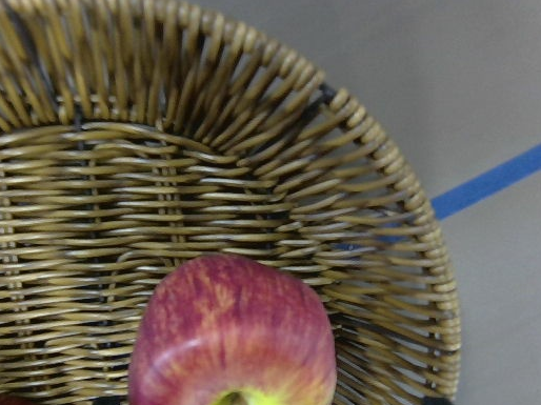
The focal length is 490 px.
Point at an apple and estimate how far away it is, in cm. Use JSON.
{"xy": [232, 384], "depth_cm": 14.4}
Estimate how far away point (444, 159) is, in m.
0.201
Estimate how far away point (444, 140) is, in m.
0.199
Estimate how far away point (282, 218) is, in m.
0.201
